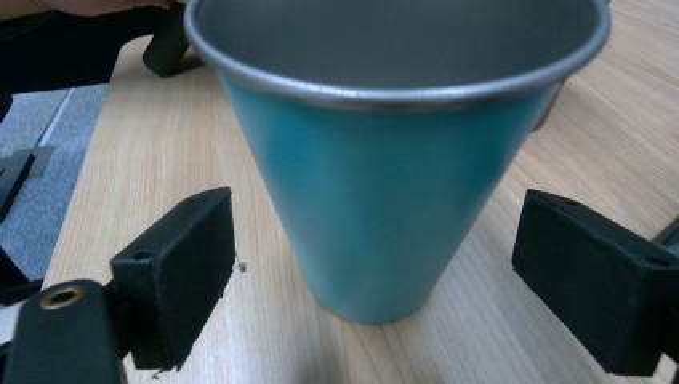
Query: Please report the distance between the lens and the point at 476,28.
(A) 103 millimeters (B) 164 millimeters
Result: (A) 103 millimeters
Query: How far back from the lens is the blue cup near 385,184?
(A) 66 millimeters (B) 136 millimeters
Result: (A) 66 millimeters
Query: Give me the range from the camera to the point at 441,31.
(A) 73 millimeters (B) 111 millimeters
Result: (B) 111 millimeters
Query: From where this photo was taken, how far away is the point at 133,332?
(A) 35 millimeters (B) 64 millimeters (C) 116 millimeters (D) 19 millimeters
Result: (B) 64 millimeters
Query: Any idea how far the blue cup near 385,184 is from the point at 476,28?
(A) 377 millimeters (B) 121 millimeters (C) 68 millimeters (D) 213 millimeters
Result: (C) 68 millimeters
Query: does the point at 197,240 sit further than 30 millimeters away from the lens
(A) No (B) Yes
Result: (B) Yes
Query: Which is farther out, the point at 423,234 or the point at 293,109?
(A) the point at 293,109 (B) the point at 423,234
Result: (B) the point at 423,234
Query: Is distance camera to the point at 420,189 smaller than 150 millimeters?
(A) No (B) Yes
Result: (B) Yes
